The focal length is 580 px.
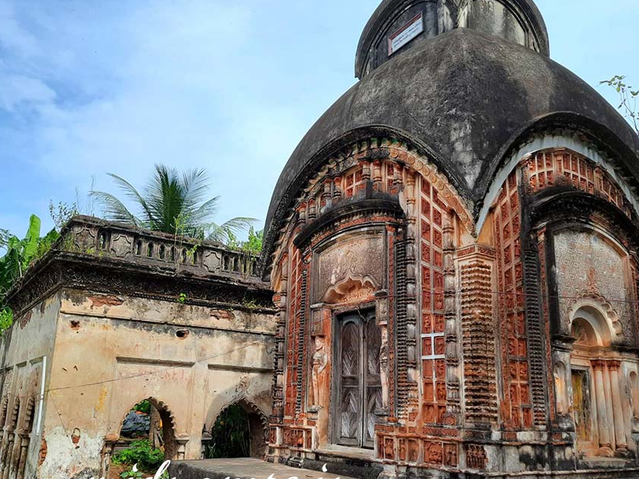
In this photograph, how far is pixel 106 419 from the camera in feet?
25.8

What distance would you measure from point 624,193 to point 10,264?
12.3 metres

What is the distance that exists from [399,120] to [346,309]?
2399 millimetres

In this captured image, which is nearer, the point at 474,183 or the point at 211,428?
the point at 474,183

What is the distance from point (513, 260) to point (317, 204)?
2960mm

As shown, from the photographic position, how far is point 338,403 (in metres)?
7.20

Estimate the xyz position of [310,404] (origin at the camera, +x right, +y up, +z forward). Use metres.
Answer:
(-0.12, -2.11, 7.34)

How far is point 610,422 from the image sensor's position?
6619 millimetres

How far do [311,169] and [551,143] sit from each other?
3052 mm

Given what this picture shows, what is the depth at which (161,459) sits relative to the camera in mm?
10829

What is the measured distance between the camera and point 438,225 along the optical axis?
6.29m

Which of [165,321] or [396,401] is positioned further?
[165,321]

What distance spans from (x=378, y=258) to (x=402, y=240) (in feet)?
1.51

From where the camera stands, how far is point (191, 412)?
28.8ft

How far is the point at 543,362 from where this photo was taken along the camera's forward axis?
583cm

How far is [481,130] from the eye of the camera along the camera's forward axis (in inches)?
241

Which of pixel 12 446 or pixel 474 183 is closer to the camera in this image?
pixel 474 183

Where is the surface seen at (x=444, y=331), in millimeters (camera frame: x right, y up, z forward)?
(1271, -931, 5874)

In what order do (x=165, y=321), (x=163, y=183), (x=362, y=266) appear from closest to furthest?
(x=362, y=266), (x=165, y=321), (x=163, y=183)

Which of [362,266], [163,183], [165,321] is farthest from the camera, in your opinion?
[163,183]

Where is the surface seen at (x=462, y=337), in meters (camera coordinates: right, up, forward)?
(1.41, -0.97, 5.72)

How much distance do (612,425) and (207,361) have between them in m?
5.66

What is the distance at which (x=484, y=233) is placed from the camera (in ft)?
19.7
